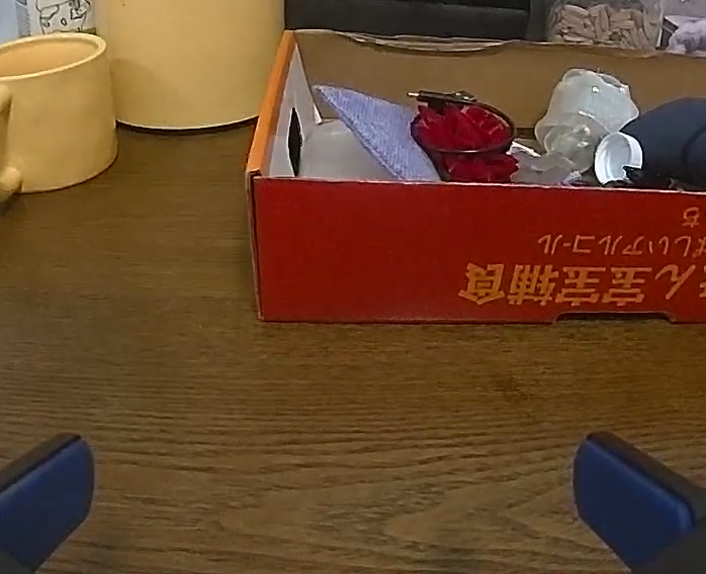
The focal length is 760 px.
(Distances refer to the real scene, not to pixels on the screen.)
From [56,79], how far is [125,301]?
15.6 cm

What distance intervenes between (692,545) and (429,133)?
30.7 cm

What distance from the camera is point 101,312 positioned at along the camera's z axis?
340 millimetres

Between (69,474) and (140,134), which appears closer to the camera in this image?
(69,474)

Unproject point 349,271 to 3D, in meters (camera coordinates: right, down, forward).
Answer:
(-0.001, -0.006, 0.317)

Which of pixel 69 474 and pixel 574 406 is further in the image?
pixel 574 406

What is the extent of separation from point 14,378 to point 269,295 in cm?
11.7

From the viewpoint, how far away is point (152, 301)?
1.138 feet

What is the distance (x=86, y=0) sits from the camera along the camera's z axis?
0.566 meters

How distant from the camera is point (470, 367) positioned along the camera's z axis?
1.023ft

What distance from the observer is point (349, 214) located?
0.300 meters

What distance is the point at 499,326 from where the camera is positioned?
0.335 metres

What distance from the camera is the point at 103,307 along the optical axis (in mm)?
342

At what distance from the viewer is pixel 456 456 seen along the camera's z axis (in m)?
0.271

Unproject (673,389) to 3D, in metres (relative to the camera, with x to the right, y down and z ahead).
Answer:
(0.137, 0.045, 0.302)

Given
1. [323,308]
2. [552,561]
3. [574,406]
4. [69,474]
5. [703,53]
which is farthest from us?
[703,53]

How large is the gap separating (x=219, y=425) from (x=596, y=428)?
14.6 centimetres

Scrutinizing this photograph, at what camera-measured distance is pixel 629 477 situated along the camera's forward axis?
0.394ft

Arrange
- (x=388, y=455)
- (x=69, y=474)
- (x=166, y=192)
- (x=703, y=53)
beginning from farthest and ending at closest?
(x=703, y=53) → (x=166, y=192) → (x=388, y=455) → (x=69, y=474)

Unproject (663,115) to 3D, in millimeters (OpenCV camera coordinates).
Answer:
(173, -94, 388)

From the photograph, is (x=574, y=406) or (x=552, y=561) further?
(x=574, y=406)

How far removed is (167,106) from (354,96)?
0.202 m

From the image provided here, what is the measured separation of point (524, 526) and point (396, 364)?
95 mm
